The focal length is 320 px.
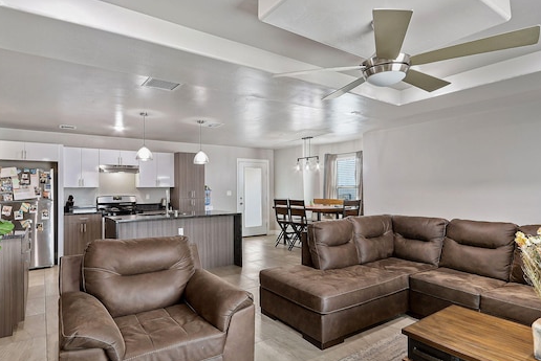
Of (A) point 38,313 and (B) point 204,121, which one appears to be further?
(B) point 204,121

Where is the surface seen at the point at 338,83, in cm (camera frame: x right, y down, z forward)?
(70, -103, 335)

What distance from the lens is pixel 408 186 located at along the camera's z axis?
5.69m

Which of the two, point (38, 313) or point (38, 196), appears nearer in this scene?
point (38, 313)

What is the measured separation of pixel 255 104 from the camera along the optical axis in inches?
165

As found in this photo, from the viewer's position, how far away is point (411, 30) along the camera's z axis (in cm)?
220

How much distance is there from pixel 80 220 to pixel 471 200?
656 cm

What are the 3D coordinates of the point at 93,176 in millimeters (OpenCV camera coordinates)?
(-3446, -82, 5951)

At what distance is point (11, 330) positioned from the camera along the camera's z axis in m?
2.78

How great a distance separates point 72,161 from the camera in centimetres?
574

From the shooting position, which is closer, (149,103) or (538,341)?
(538,341)

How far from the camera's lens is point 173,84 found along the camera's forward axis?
3.36m

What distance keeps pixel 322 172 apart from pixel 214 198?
2.88 metres

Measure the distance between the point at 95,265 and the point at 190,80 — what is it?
1806mm

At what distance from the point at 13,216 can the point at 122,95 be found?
2.89 m

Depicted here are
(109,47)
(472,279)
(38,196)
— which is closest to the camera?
(109,47)

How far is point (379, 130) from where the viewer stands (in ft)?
20.1

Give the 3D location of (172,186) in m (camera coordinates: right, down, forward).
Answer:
(-2.20, 0.14, 6.92)

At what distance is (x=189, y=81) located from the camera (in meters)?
2.98

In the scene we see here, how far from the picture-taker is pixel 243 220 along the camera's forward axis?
847 cm

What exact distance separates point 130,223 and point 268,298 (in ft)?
7.94

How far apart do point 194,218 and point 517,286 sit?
4.07 meters

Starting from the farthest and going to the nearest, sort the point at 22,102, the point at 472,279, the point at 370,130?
the point at 370,130 > the point at 22,102 > the point at 472,279
